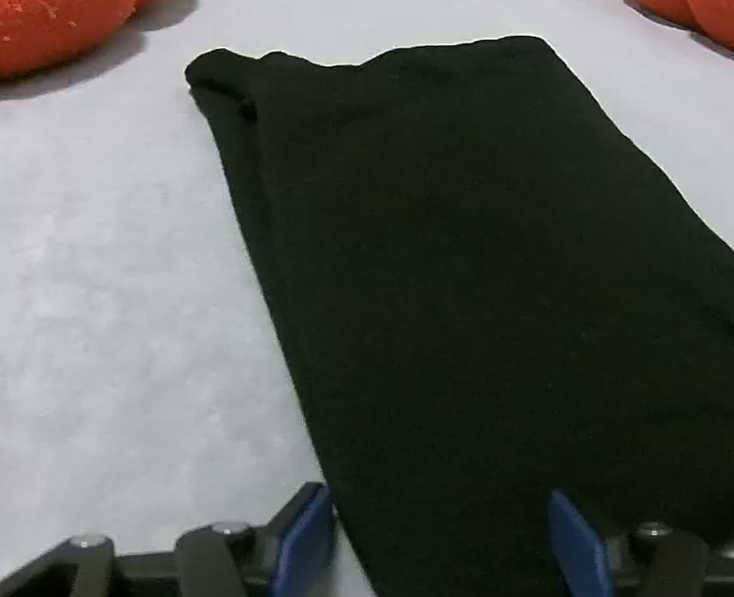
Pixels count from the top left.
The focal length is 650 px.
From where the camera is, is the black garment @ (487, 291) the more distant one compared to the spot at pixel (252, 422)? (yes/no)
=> yes
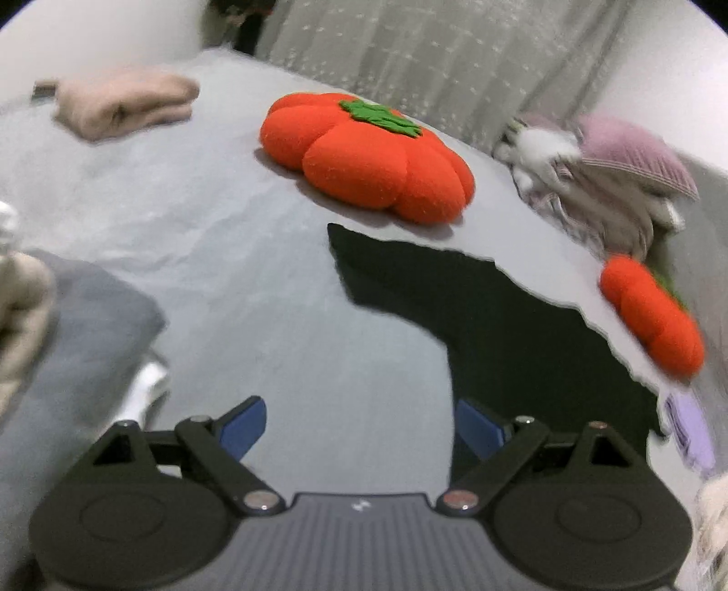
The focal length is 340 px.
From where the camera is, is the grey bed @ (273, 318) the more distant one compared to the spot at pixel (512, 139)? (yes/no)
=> no
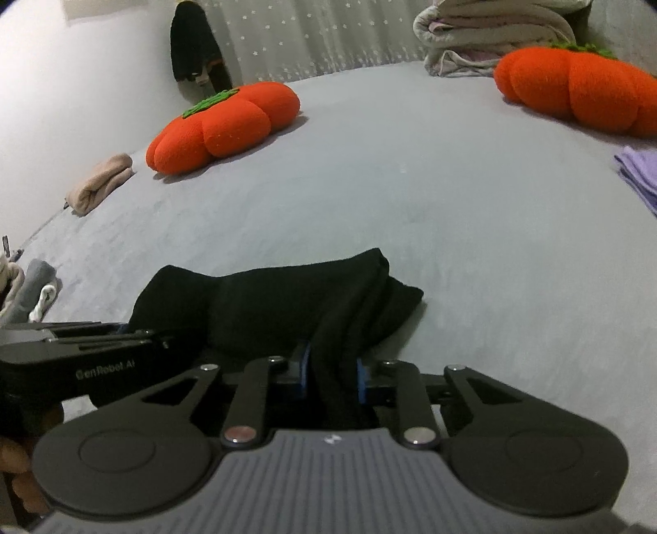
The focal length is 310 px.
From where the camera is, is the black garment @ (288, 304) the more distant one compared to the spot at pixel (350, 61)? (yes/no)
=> no
